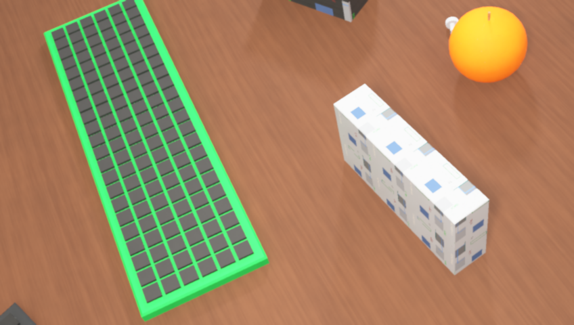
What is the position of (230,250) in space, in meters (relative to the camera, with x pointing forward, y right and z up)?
(0.764, -0.054, -0.085)

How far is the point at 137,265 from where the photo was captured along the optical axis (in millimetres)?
773

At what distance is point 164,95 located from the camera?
35.28 inches

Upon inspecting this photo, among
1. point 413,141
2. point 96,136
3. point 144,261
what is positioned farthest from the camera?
point 96,136

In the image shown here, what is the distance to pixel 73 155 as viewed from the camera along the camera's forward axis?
0.891 m

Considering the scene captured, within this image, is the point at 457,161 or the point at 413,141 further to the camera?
the point at 457,161

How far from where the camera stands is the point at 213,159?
2.742ft

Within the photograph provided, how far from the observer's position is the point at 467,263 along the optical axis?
0.727m

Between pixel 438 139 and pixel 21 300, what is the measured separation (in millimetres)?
451

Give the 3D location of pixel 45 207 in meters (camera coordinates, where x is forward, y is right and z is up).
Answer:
(0.855, -0.260, -0.048)

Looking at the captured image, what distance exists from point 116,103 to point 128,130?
4.4 cm

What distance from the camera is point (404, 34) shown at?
91.1 cm

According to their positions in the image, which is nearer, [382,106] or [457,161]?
[382,106]

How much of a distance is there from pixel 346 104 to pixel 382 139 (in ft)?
0.178

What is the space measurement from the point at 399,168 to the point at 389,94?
187 millimetres

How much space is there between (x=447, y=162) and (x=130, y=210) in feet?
1.072

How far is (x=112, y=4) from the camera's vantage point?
3.302ft

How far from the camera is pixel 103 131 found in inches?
34.82

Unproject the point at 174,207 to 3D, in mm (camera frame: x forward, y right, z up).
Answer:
(805, -114, -46)

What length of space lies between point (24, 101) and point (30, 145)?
7.2 centimetres

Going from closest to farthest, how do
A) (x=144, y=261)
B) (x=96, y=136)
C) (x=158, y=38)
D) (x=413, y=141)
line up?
(x=413, y=141) → (x=144, y=261) → (x=96, y=136) → (x=158, y=38)

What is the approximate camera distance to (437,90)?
856 mm

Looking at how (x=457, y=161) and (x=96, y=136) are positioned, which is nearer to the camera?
(x=457, y=161)
